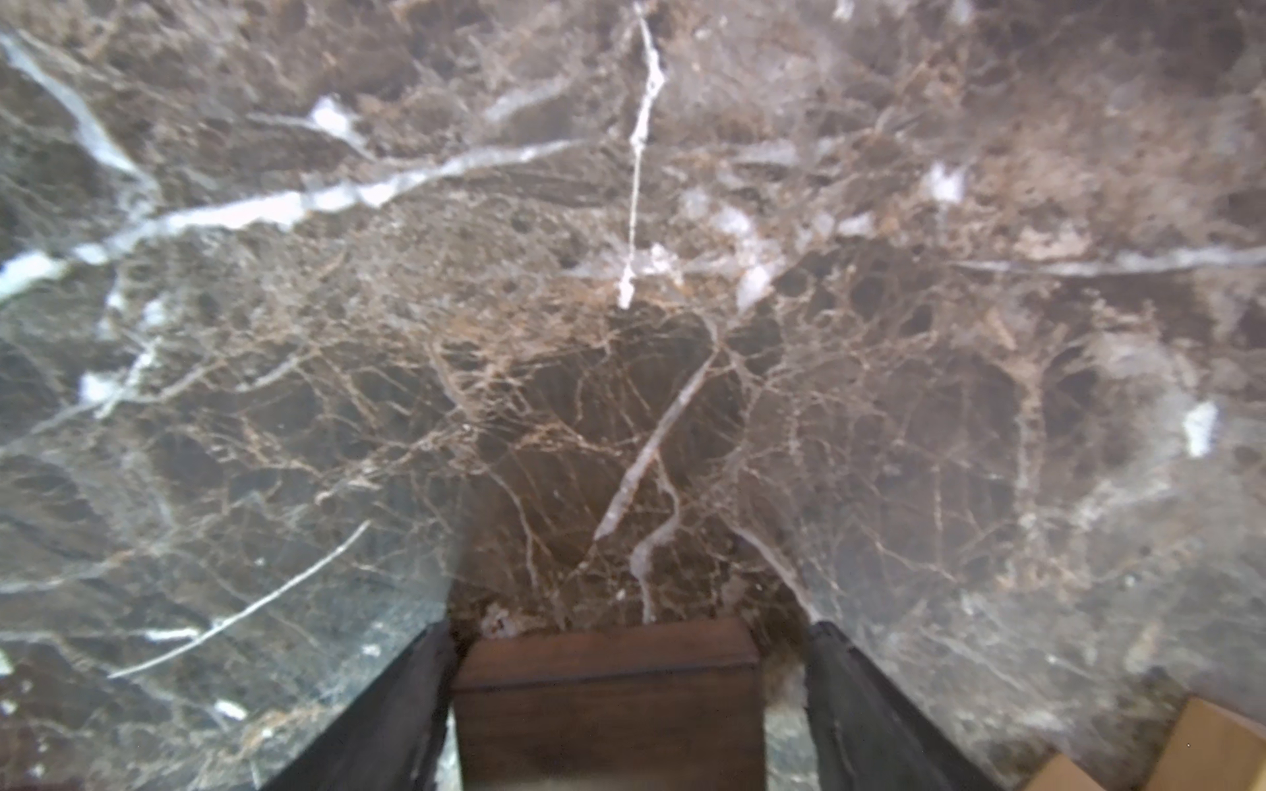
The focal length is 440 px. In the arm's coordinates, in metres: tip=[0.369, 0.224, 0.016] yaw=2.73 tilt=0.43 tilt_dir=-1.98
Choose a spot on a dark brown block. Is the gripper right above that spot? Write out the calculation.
Dark brown block: at (609, 711)
Where the gripper would land: (631, 650)
Error right in the image ≈ -0.005 m
Error up in the image ≈ -0.004 m
Image right, in the arm's axes = (cos(yaw), sin(yaw)) = (cos(2.73), sin(2.73)) = (-0.916, 0.400)
Image up, in the arm's axes = (-sin(yaw), cos(yaw)) = (-0.400, -0.916)
Move = error right * image right + error up * image up = -0.005 * (-0.916, 0.400) + (-0.004) * (-0.400, -0.916) = (0.006, 0.002) m
Goal = tip + move = (0.369, 0.224) + (0.006, 0.002) = (0.375, 0.226) m
Length of the move = sqrt(0.006^2 + 0.002^2) = 0.006 m
Lined up (within 0.02 m)? 0.006 < 0.02, so yes
